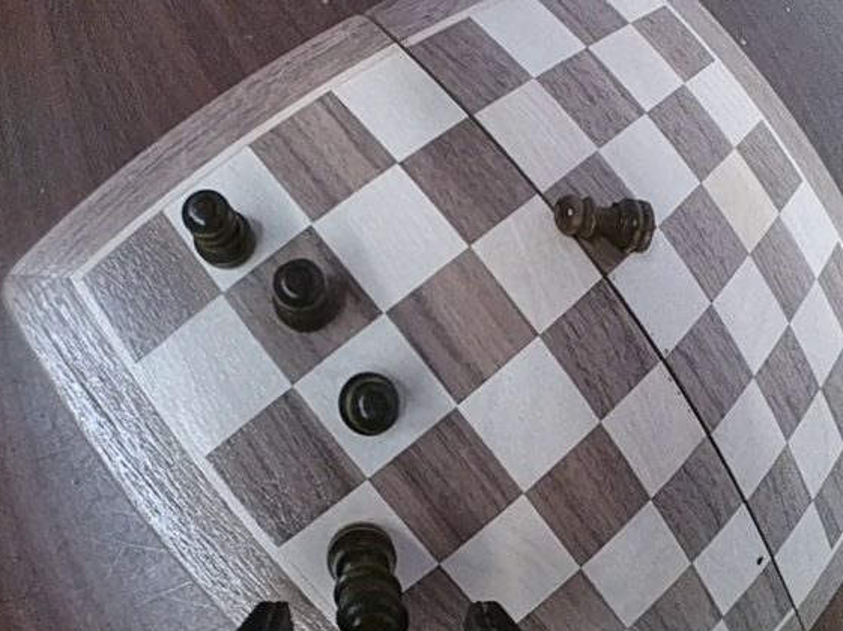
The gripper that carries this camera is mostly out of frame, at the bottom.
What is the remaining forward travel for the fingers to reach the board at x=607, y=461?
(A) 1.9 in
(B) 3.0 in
A
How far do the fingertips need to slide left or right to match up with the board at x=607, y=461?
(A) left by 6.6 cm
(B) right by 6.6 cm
B
